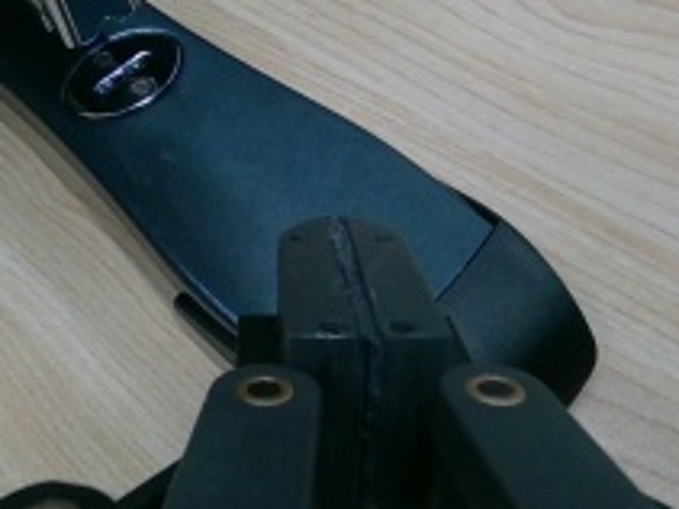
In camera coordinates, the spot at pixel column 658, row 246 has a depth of 14 centimetres.
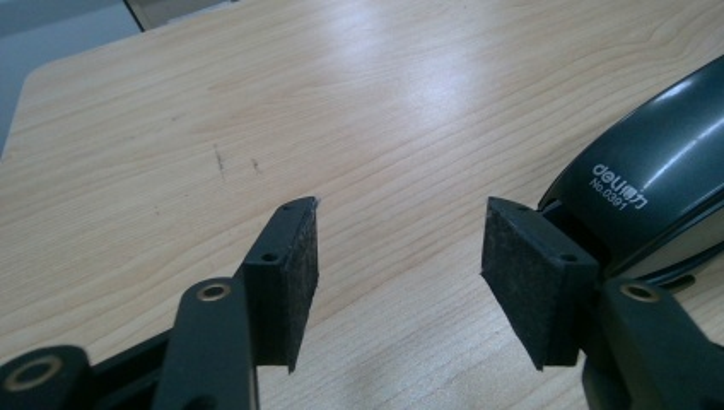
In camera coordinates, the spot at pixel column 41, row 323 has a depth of 18 centimetres.
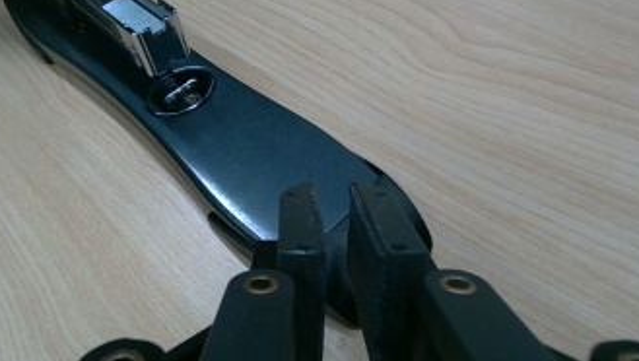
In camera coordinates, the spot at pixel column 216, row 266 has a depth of 14 centimetres.
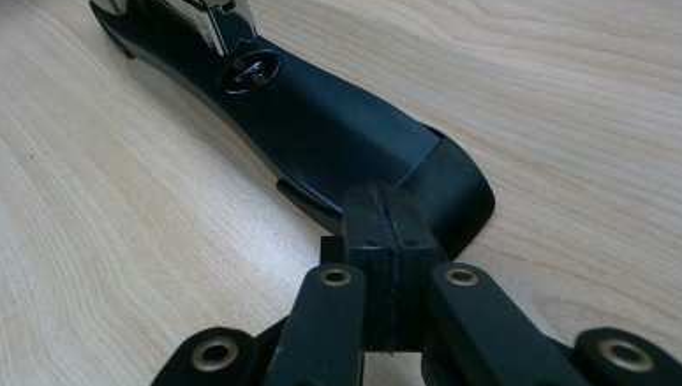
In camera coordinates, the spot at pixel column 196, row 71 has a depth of 16 centimetres.
